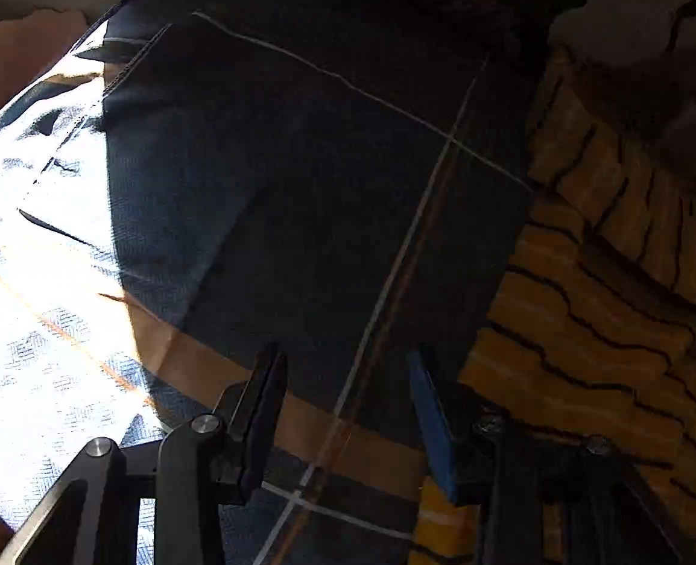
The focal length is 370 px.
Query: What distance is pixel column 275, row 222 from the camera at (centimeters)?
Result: 21.0 centimetres
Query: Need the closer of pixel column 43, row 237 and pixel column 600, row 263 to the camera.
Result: pixel column 43, row 237
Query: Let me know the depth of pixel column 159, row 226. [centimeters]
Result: 19.6 centimetres
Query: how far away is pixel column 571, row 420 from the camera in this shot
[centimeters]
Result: 17.8 centimetres
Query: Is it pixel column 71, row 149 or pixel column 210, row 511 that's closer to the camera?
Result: pixel column 210, row 511
